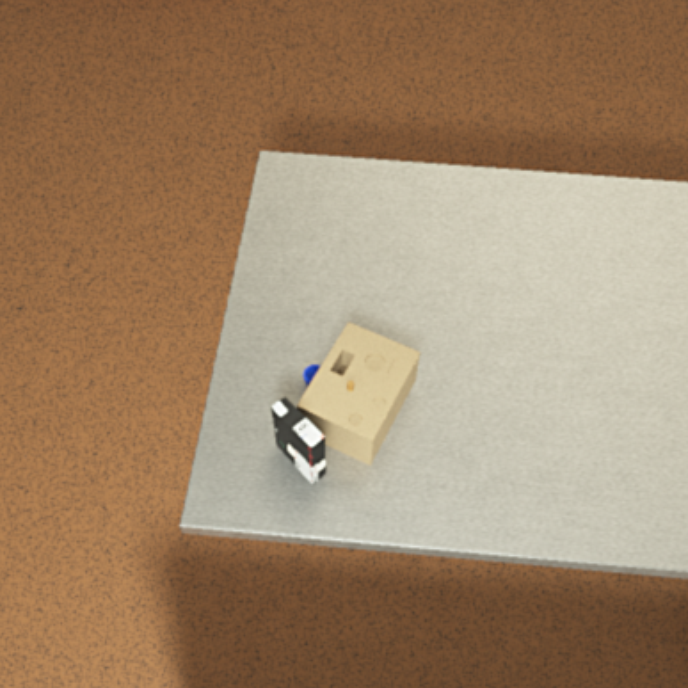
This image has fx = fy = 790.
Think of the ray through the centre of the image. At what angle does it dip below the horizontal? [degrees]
57 deg
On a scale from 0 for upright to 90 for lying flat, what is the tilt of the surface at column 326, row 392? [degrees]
90 deg
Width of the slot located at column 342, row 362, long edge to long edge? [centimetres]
2 cm
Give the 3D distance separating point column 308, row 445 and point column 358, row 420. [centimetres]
9 cm
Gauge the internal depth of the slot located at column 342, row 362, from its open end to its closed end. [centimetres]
4 cm
